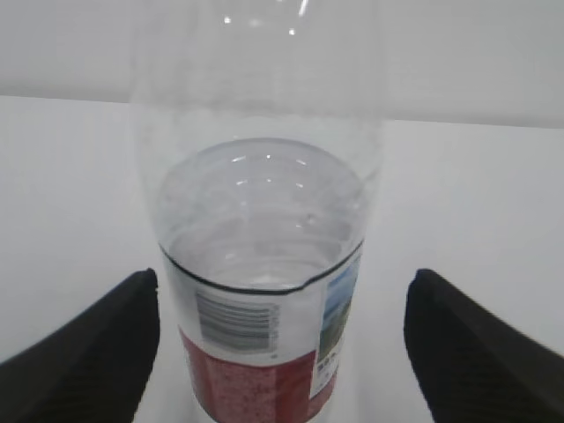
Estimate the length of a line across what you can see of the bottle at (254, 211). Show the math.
True size ≈ 15.3 cm
Endpoints: (150, 211), (368, 211)
Apparent size = 368 - 150 = 218 px
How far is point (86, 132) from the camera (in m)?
0.37
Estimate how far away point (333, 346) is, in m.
0.14
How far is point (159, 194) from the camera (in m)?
0.31
